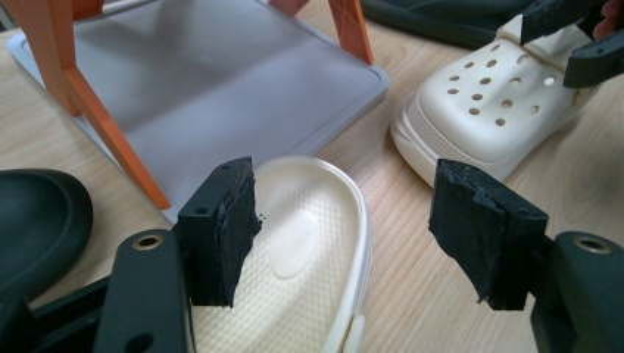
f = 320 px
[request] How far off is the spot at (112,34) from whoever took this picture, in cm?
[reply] 29.9 cm.
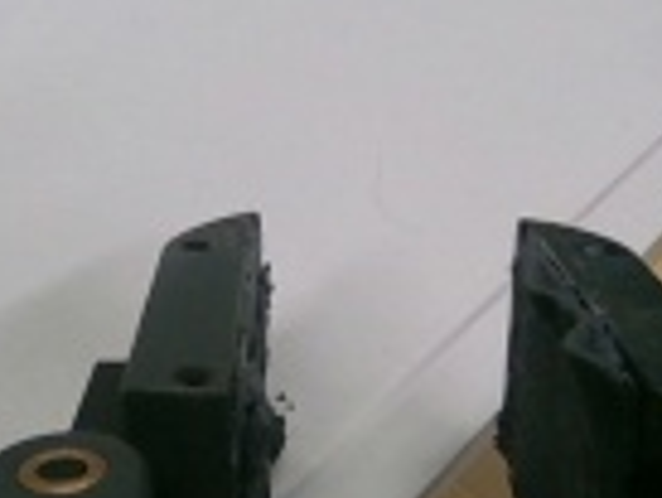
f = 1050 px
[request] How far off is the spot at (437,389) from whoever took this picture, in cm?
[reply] 11.6 cm.
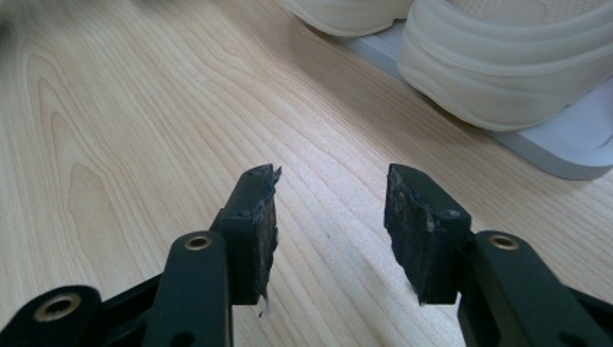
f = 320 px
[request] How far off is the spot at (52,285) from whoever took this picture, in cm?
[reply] 16.0 cm.
